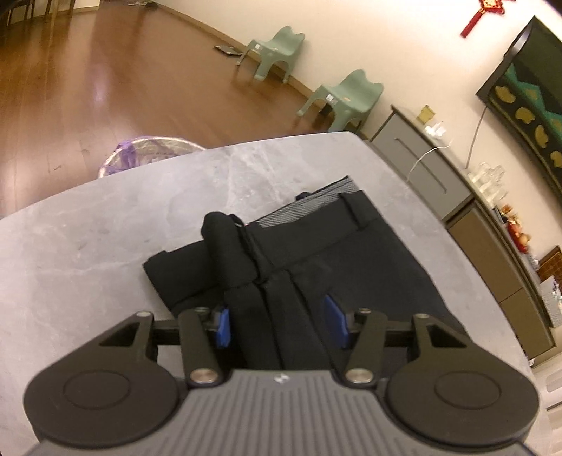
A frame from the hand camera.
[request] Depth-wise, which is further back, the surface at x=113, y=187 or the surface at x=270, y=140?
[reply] The surface at x=270, y=140, I'd say.
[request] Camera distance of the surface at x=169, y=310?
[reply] Roughly 6.4 in.
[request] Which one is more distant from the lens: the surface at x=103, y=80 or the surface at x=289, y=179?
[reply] The surface at x=103, y=80 is more distant.
